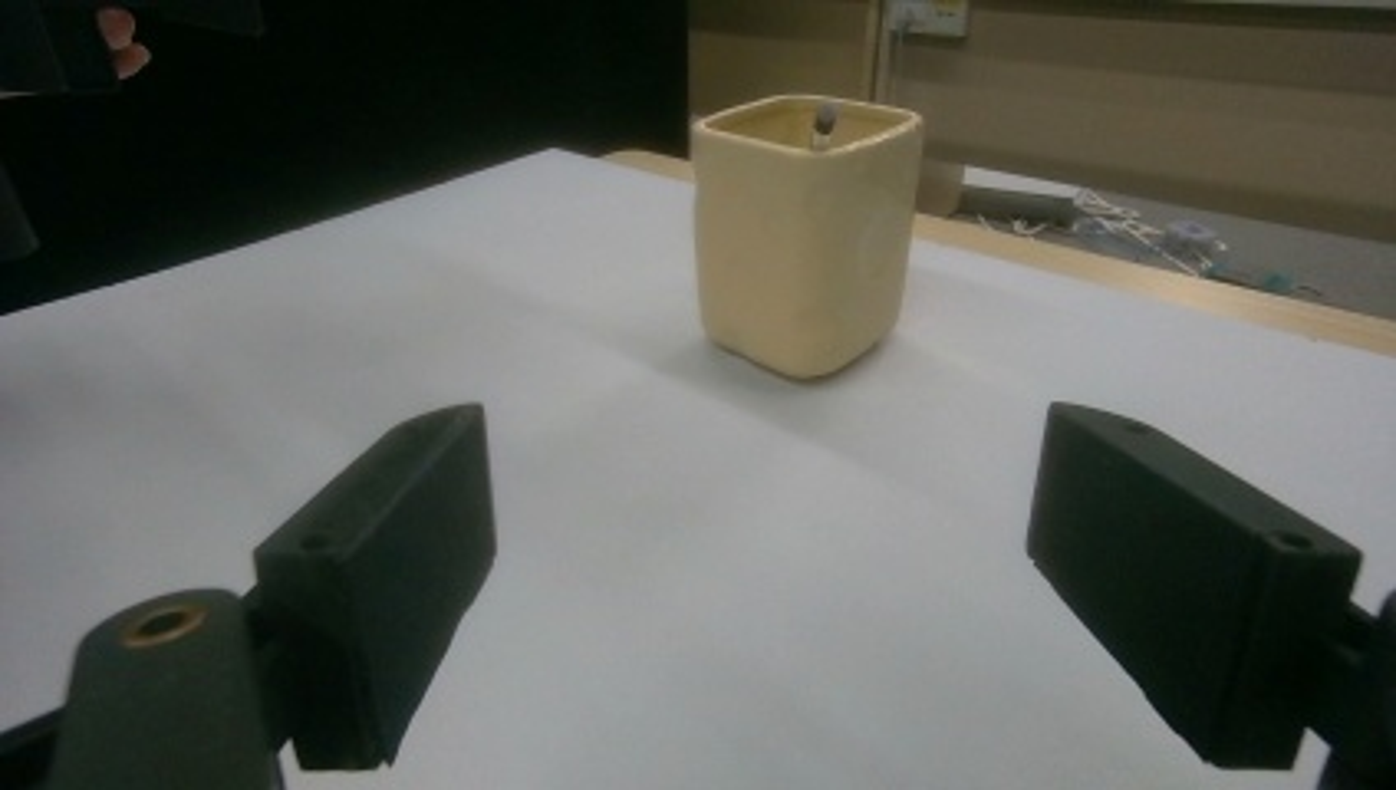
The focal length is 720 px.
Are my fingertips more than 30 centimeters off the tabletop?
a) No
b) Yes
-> a
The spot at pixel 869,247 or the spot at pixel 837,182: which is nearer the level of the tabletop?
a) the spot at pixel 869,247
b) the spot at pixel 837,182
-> a
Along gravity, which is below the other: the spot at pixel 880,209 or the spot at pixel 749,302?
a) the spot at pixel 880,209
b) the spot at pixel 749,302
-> b
